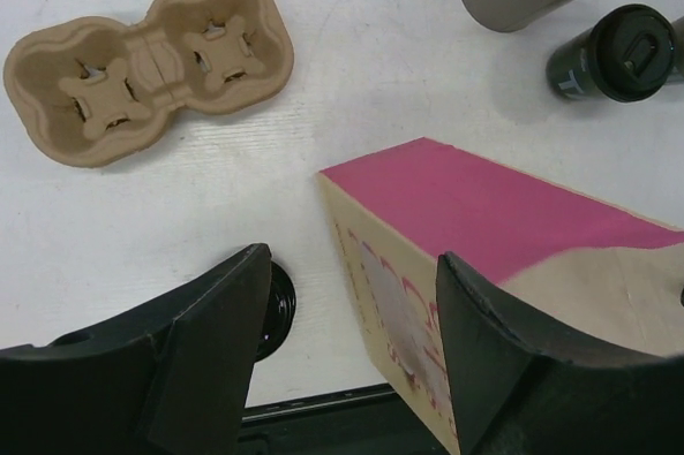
If you pull the takeout coffee at pixel 617,53 toward the centre of the photo, on which side of it are you, left or right?
left
Rotating the image by a half turn, which half holds the takeout coffee at pixel 617,53, right or left?
left
